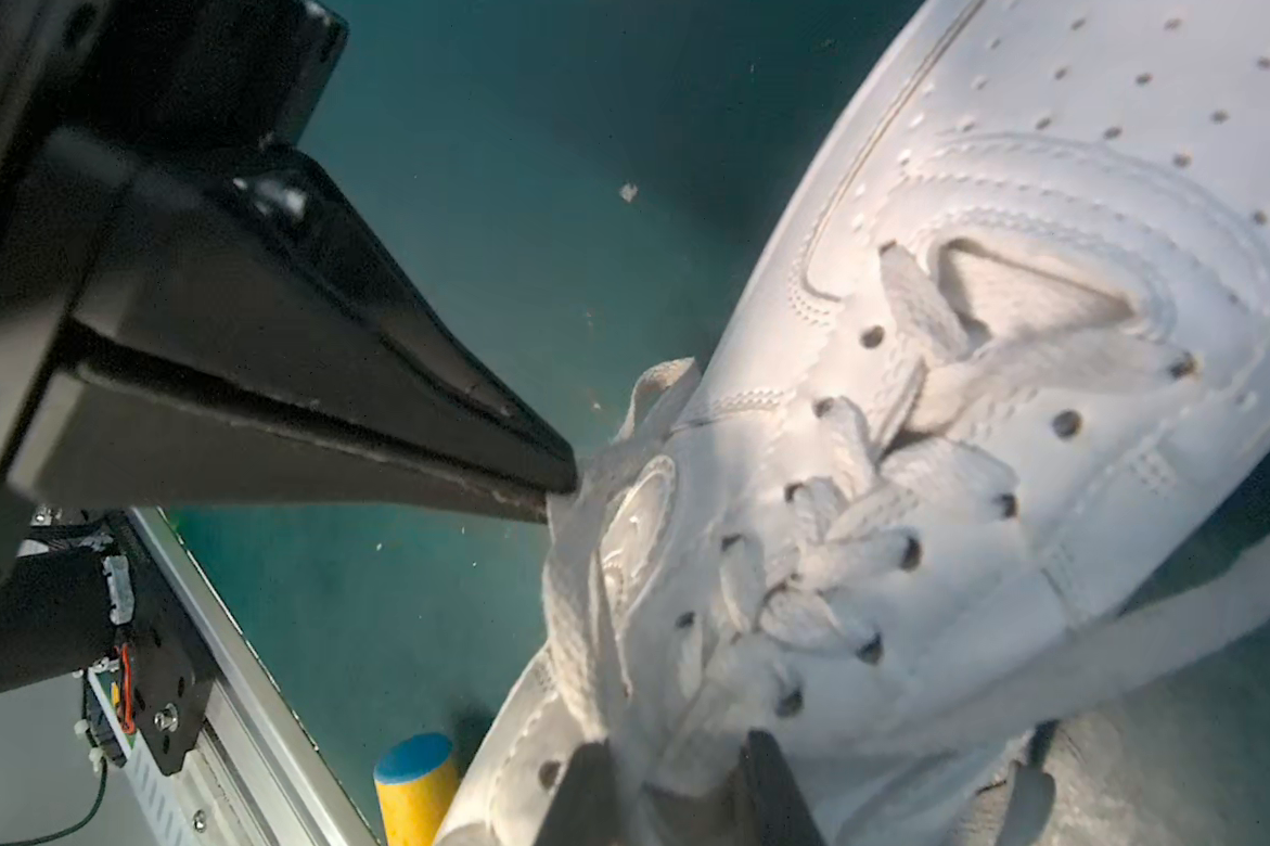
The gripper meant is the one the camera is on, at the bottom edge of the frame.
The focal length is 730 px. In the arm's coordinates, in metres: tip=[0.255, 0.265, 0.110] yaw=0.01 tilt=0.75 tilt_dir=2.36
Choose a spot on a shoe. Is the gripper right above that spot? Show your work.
Shoe: at (1123, 183)
Spot straight below the gripper: (654, 773)
Error right in the picture ≈ 0.053 m
Error up in the picture ≈ 0.071 m
Picture right, in the arm's axes = (cos(yaw), sin(yaw)) = (cos(0.01), sin(0.01)) = (1.000, 0.010)
Picture up, in the arm's axes = (-sin(yaw), cos(yaw)) = (-0.010, 1.000)
Move = error right × picture right + error up × picture up = 0.053 × (1.000, 0.010) + 0.071 × (-0.010, 1.000) = (0.052, 0.072) m
Goal = tip + move = (0.255, 0.265) + (0.052, 0.072) = (0.307, 0.337) m
Distance to move = √(0.052² + 0.072²) = 0.089 m
Lined up (within 0.02 m)? 0.089 ≥ 0.02, so no
